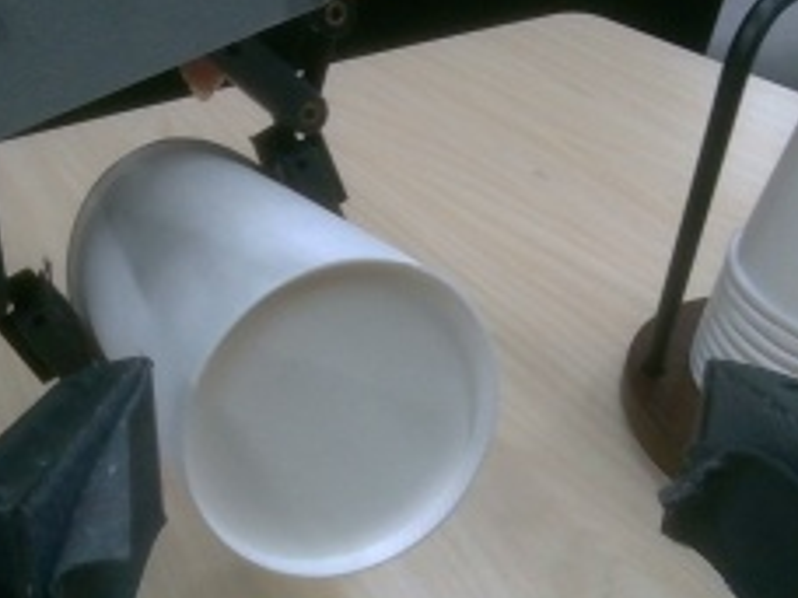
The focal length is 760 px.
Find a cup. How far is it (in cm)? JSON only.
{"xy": [313, 340], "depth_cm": 11.4}
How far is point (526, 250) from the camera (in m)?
0.32
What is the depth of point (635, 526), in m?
0.22
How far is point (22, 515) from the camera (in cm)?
6.2
